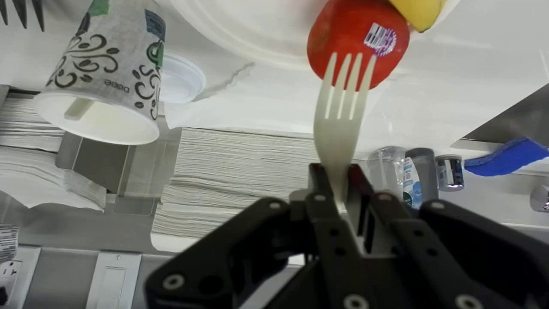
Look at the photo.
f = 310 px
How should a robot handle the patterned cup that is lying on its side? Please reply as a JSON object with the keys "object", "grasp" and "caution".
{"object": "patterned paper cup", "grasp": "Close the gripper gently around the sides of the cup and lift it slowly.", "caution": "Use light force, as a paper cup can be crushed easily."}
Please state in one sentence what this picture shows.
A black robotic gripper holds a pale plastic fork above a white surface, with a patterned paper cup, a red item of produce and stacks of white paper nearby.
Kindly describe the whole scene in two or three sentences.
The view looks past a black gripper holding a light-coloured fork over a cluttered white surface. A paper cup with a dark swirling pattern lies on its side at the upper left, while a red, rounded item bearing a sticker and part of a yellow object appear near the top. Stacks of white paper are visible below, with small containers and a bright blue object towards the right.
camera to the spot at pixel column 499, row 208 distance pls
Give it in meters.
0.598 m.
